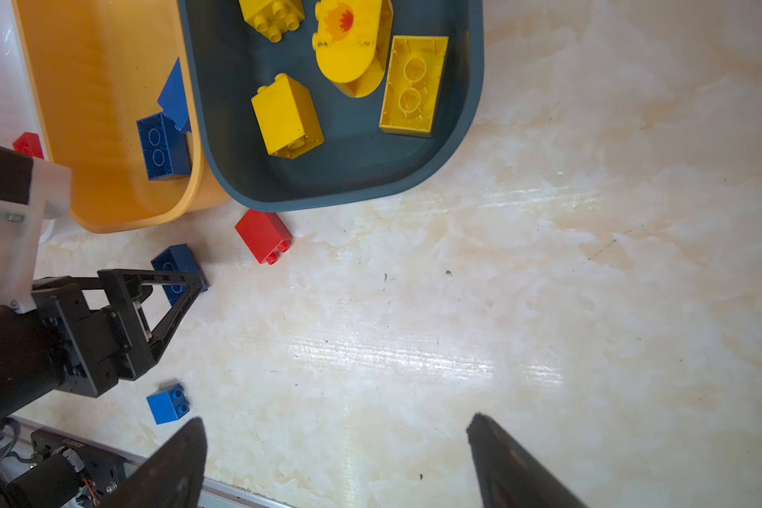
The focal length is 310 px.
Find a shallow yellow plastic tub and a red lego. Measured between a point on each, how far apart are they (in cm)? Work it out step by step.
Shallow yellow plastic tub: pixel (102, 48), depth ~ 29.0 cm
Red lego: pixel (262, 229), depth ~ 24.9 cm
Gap across the image ~ 23.2 cm
Depth gap = 29.0 - 24.9 = 4.1 cm
Straight-line distance = sqrt(gap across the image**2 + depth gap**2) = sqrt(23.2**2 + 4.1**2) = 23.6 cm
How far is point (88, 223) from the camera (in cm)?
25.3
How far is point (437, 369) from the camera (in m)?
0.230
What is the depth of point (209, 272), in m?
0.298
